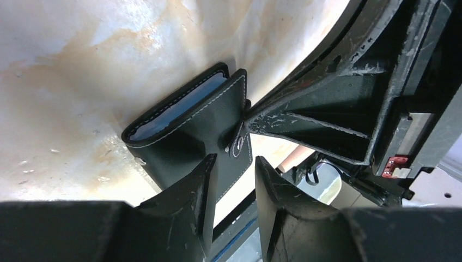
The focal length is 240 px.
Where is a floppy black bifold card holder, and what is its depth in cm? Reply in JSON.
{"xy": [189, 127], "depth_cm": 12.8}
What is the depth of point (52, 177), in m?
0.106
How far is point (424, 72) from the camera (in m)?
0.094
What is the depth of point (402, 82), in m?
0.093
